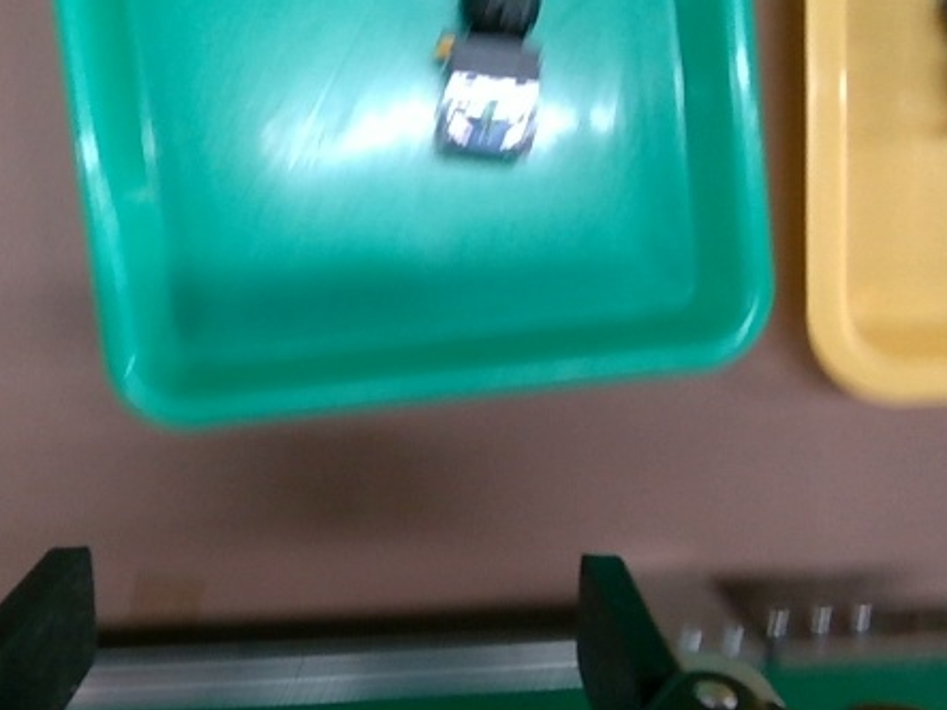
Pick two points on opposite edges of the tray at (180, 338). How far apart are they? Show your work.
True size ≈ 25.1 cm
Edge pixels: (69, 96), (754, 44)
Apparent size = sqrt((754 - 69)^2 + (96 - 44)^2) = 687 px
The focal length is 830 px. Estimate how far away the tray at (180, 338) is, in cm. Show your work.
Distance = focal length * true size / apparent size = 830 * 25.1 / 687 = 30.3 cm
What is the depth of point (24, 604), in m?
0.128
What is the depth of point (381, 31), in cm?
32.3
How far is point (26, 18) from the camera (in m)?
0.322
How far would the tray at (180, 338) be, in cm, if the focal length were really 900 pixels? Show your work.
Distance = focal length * true size / apparent size = 900 * 25.1 / 687 = 32.9 cm
